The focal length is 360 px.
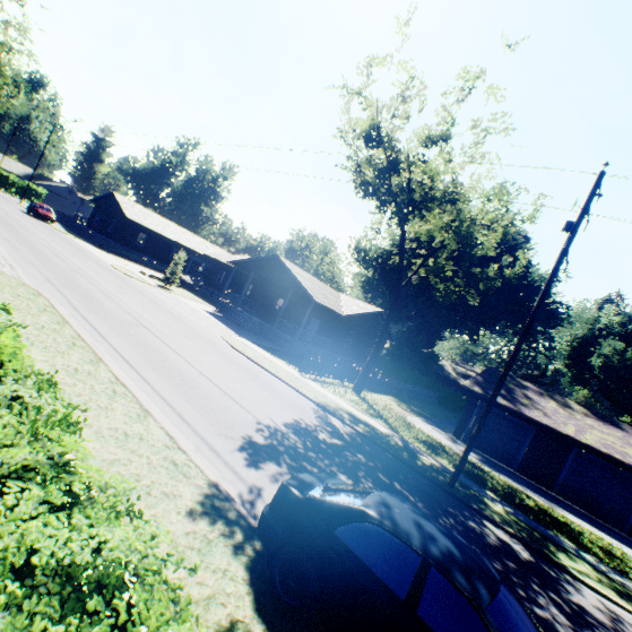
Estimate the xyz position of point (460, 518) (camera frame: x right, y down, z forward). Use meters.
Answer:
(4.16, 5.85, 10.55)

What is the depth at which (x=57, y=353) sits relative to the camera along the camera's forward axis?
834 cm

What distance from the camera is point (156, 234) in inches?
1808

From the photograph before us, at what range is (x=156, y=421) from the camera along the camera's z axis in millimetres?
7435

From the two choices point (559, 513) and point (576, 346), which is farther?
point (576, 346)

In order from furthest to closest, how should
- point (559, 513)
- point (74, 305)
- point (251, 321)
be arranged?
1. point (251, 321)
2. point (559, 513)
3. point (74, 305)

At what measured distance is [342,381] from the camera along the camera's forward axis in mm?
25451

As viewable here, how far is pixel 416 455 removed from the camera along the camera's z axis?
586 inches

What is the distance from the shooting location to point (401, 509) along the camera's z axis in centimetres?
494

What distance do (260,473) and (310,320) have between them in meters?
26.3

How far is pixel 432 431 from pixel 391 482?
1359 cm

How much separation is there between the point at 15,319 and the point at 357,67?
20.5 m

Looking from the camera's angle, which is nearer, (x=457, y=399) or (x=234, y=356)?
(x=234, y=356)

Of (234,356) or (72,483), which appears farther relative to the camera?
(234,356)

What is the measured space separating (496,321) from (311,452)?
52183 millimetres

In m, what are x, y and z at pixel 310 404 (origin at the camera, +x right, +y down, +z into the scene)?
(-0.27, 3.76, 15.39)

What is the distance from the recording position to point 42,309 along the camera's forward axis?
1084 centimetres

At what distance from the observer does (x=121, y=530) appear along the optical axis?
221cm

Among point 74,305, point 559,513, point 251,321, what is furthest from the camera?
point 251,321

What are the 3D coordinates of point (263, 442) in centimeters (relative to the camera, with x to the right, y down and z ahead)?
(-135, 325, 920)

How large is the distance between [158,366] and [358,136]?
1870 cm

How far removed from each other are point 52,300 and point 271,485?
10764mm

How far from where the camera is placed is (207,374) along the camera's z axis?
1256 centimetres
